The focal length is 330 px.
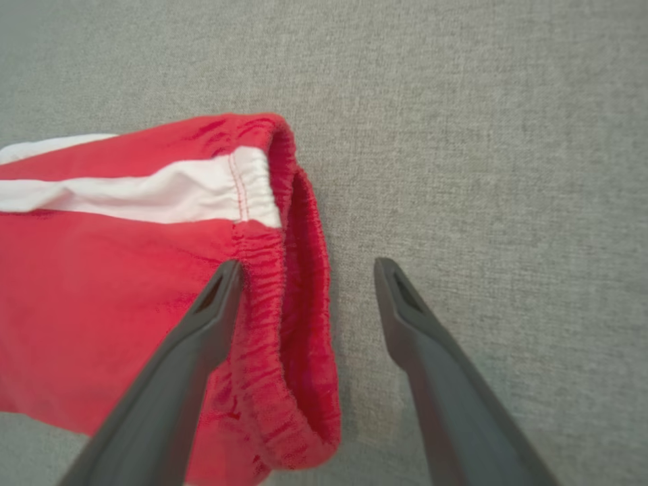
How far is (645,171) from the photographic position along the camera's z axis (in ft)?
0.380

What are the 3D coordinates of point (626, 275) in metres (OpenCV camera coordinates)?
(0.096, 0.010, 0.110)

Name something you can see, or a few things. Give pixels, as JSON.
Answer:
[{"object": "stretchy waistband", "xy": [285, 202]}]

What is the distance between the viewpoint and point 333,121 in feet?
0.486

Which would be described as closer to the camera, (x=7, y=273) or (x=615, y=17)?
(x=615, y=17)

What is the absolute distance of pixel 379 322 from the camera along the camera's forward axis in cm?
12.4

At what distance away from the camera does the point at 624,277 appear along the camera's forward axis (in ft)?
0.362

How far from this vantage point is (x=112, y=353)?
0.427 feet

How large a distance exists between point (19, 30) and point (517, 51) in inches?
15.47

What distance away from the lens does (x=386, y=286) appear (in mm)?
96

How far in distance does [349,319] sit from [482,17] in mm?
139

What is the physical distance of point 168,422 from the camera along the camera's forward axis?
0.058 metres

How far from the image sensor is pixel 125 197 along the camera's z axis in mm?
130

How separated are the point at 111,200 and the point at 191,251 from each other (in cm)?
5.0

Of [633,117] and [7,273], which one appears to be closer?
[633,117]

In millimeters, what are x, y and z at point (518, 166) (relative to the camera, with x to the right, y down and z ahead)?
(70, -28, 125)
